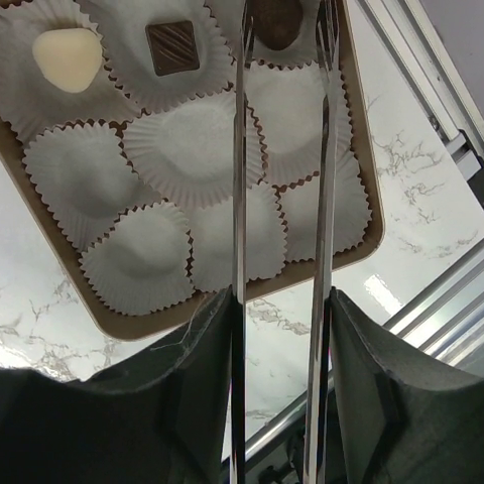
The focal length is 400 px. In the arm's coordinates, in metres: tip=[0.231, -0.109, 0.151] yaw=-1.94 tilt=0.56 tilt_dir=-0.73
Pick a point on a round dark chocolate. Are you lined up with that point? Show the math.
Round dark chocolate: pixel (273, 20)
Going straight down, the gripper lands at: (243, 216)
Error right in the picture ≈ 0.022 m
Error up in the picture ≈ 0.112 m
Picture right, in the arm's axes = (cos(yaw), sin(yaw)) = (cos(-1.94), sin(-1.94)) = (-0.361, -0.933)
Picture up, in the arm's axes = (-sin(yaw), cos(yaw)) = (0.933, -0.361)
Move = error right * picture right + error up * picture up = 0.022 * (-0.361, -0.933) + 0.112 * (0.933, -0.361) = (0.097, -0.061) m
Goal = tip + move = (0.231, -0.109) + (0.097, -0.061) = (0.328, -0.170) m
Distance to move = sqrt(0.097^2 + (-0.061)^2) = 0.115 m
Lined up (within 0.02 m)? 0.115 >= 0.02, so no
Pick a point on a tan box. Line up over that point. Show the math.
Tan box: pixel (368, 208)
Going straight down, the gripper lands at: (243, 216)
Error right in the picture ≈ 0.083 m
Error up in the picture ≈ 0.001 m
Picture right, in the arm's axes = (cos(yaw), sin(yaw)) = (cos(-1.94), sin(-1.94)) = (-0.361, -0.933)
Picture up, in the arm's axes = (-sin(yaw), cos(yaw)) = (0.933, -0.361)
Move = error right * picture right + error up * picture up = 0.083 * (-0.361, -0.933) + 0.001 * (0.933, -0.361) = (-0.029, -0.078) m
Goal = tip + move = (0.231, -0.109) + (-0.029, -0.078) = (0.202, -0.187) m
Distance to move = sqrt((-0.029)^2 + (-0.078)^2) = 0.083 m
Lined up already (within 0.02 m)? 0.083 >= 0.02, so no
